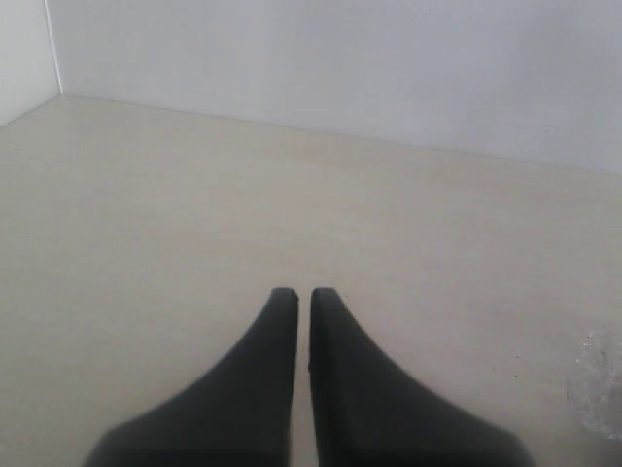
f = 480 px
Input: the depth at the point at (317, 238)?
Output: 19.5 inches
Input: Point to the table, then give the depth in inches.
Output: (195, 195), 21.6 inches
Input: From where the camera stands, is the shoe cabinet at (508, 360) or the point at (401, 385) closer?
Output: no shoe cabinet in this image
